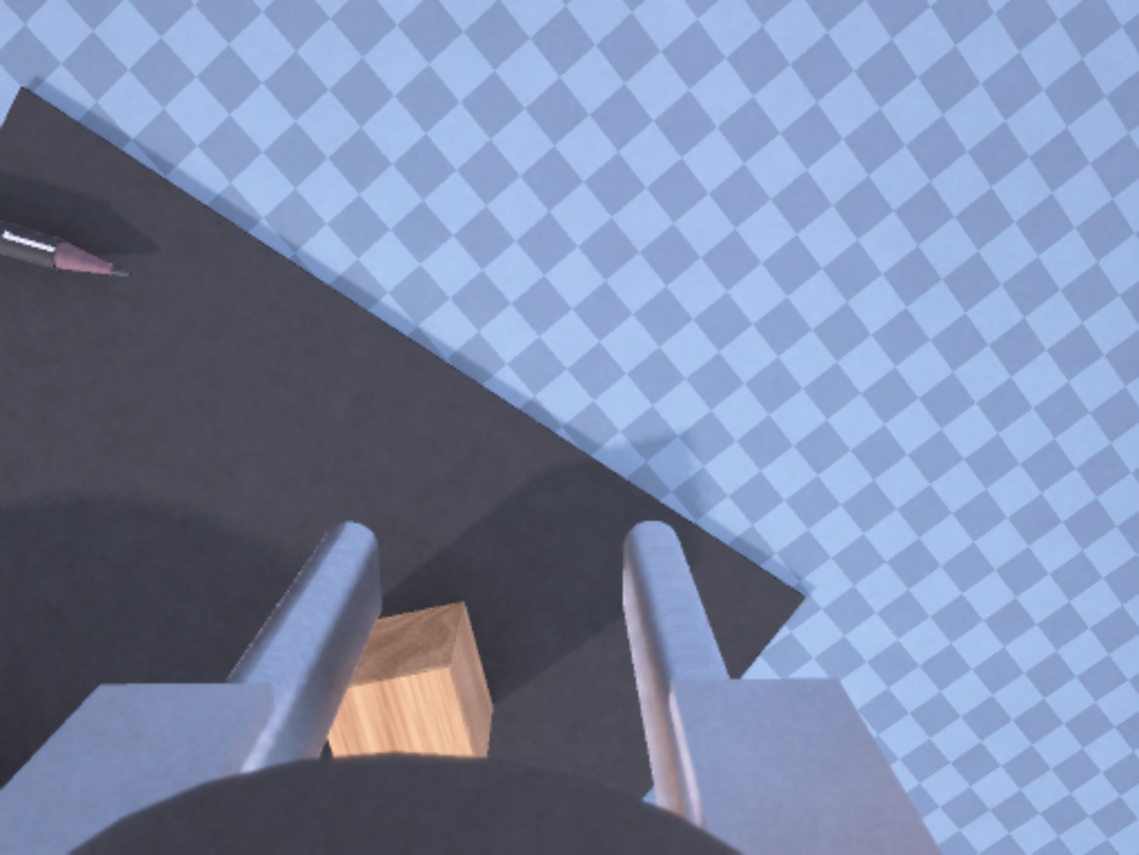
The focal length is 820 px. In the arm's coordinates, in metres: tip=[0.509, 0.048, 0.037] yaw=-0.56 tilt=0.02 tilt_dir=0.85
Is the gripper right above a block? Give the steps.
Block: at (417, 689)
Going straight down, the gripper lands at: (520, 441)
Offset right in the picture ≈ -0.028 m
Offset up in the picture ≈ -0.059 m
Picture right, in the arm's axes = (cos(yaw), sin(yaw)) = (cos(-0.56), sin(-0.56)) = (0.847, -0.531)
Picture up, in the arm's axes = (-sin(yaw), cos(yaw)) = (0.531, 0.847)
Move = offset right × picture right + offset up × picture up = -0.028 × (0.847, -0.531) + (-0.059) × (0.531, 0.847) = (-0.055, -0.035) m
Target = tip + move = (0.509, 0.048) + (-0.055, -0.035) = (0.454, 0.013) m
Length of the move = √((-0.055)² + (-0.035)²) = 0.065 m
Lined up (within 0.02 m)? 0.065 ≥ 0.02, so no
